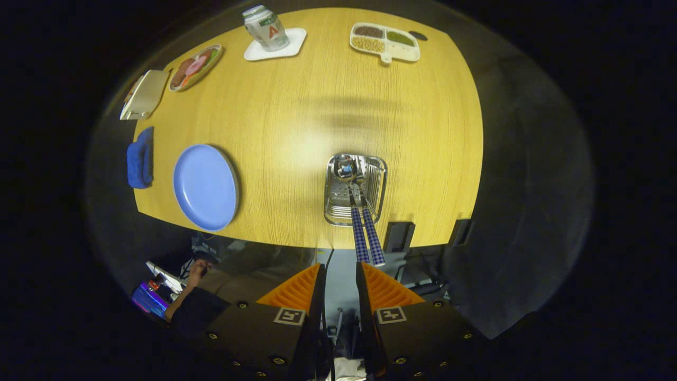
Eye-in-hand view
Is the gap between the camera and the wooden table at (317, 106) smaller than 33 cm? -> Yes
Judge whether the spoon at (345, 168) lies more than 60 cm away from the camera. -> No
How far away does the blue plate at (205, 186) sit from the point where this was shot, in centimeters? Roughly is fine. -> About 30 cm
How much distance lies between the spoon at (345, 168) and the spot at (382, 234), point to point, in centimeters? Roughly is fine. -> About 17 cm
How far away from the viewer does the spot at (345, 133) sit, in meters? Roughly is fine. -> About 0.28 m
